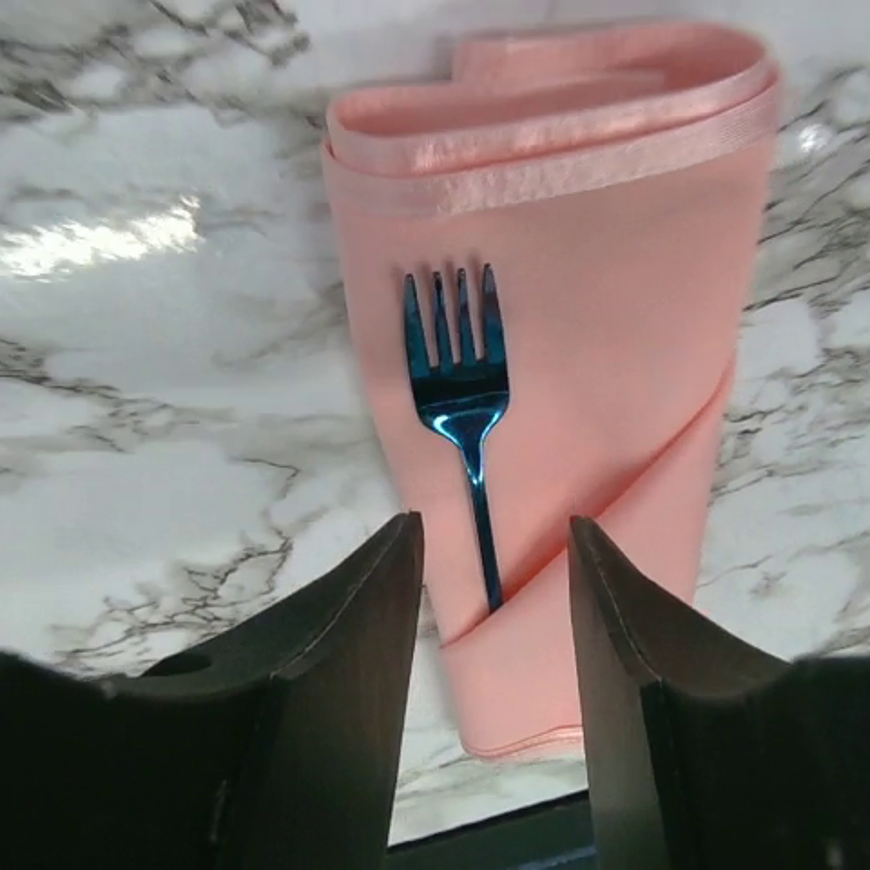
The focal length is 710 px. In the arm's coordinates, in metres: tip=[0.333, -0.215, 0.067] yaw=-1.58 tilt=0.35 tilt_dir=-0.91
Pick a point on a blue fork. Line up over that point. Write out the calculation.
Blue fork: at (459, 397)
Going straight down, the gripper lands at: (458, 434)
Offset right in the image ≈ 0.001 m
Offset up in the image ≈ 0.012 m
Image right, in the arm's axes = (cos(yaw), sin(yaw)) = (cos(-1.58), sin(-1.58)) = (-0.009, -1.000)
Image up, in the arm's axes = (-sin(yaw), cos(yaw)) = (1.000, -0.009)
Move = offset right × image right + offset up × image up = 0.001 × (-0.009, -1.000) + 0.012 × (1.000, -0.009) = (0.012, -0.001) m
Target = tip + move = (0.333, -0.215) + (0.012, -0.001) = (0.345, -0.216) m
Length of the move = √(0.012² + (-0.001)²) = 0.012 m
Lined up before the move (within 0.02 m)? 0.012 < 0.02, so yes
